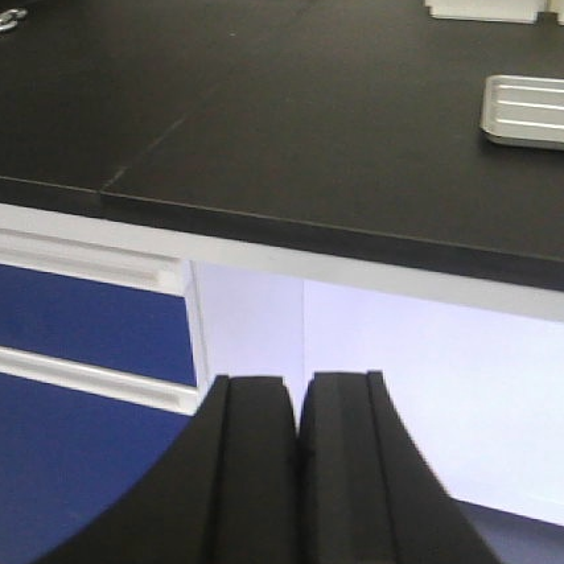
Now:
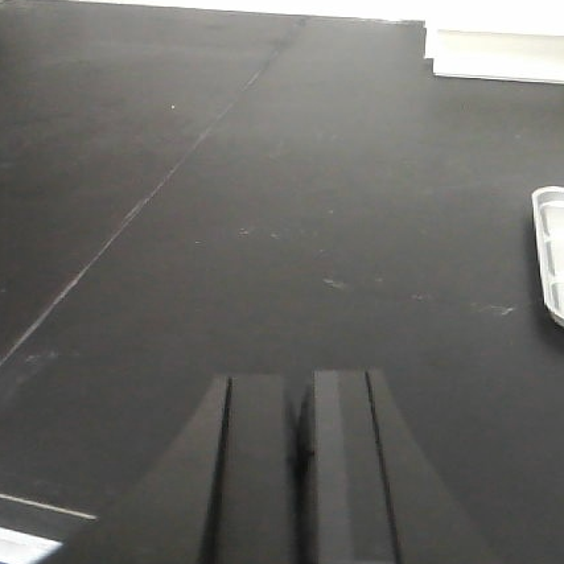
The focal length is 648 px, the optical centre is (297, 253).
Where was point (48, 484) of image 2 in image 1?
[172, 199]
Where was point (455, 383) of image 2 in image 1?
[417, 165]
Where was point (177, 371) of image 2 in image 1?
[244, 159]
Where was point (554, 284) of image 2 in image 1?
[494, 123]
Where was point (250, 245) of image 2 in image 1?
[289, 106]
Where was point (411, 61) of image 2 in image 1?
[415, 8]
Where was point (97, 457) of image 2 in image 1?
[199, 190]
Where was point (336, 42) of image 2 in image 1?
out of view
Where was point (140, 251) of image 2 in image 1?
[214, 108]
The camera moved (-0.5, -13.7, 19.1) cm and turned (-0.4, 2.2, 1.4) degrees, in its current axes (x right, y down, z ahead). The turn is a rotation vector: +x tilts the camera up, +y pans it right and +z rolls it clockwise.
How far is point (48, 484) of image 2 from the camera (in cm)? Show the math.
In image 1: (172, 199)
Lens distortion: small
Without the rotation = (172, 199) rotated by (0.4, -2.2, -1.4) degrees = (145, 197)
Parallax in y = 197 - 484 = -287 px
Pixels from centre = 197 - 253 = -56 px
Depth = (focal length · move down - pixels from centre · move ahead) / parallax = (648 · (-13.7) - (-56) · 19.1) / (-287) = (-8877.6 - (-1069.6)) / (-287) = -7808 / (-287) = 27.2 cm
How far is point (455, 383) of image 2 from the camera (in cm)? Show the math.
In image 1: (417, 165)
Lens distortion: small
Without the rotation = (417, 165) rotated by (0.4, -2.2, -1.4) degrees = (389, 158)
Parallax in y = 158 - 383 = -225 px
Pixels from centre = 158 - 253 = -95 px
Depth = (focal length · move down - pixels from centre · move ahead) / parallax = (648 · (-13.7) - (-95) · 19.1) / (-225) = (-8877.6 - (-1814.5)) / (-225) = -7063.1 / (-225) = 31.4 cm
